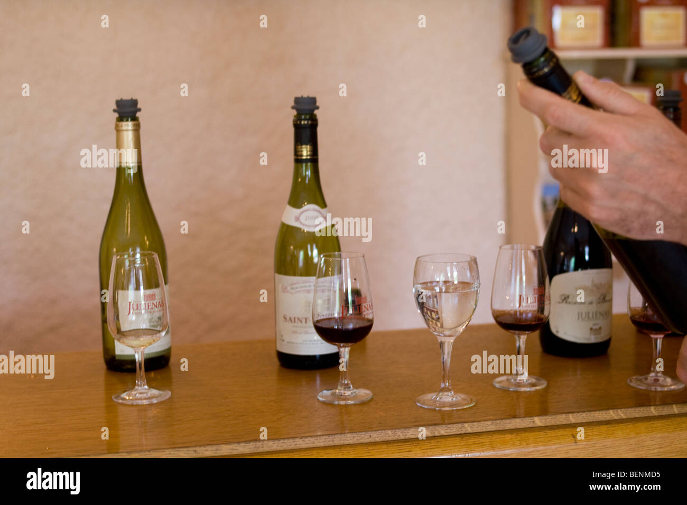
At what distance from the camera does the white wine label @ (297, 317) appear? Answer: approximately 119.2 cm
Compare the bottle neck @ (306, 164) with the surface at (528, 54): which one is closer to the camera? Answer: the surface at (528, 54)
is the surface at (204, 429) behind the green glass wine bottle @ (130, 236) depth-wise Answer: nope
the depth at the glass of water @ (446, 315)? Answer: approximately 107.1 cm
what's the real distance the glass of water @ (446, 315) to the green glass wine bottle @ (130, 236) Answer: approximately 41.5 cm
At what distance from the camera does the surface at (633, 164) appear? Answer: approximately 103.3 cm
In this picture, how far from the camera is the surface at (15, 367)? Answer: approximately 122.0 cm
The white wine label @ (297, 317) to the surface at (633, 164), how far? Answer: approximately 39.4 cm
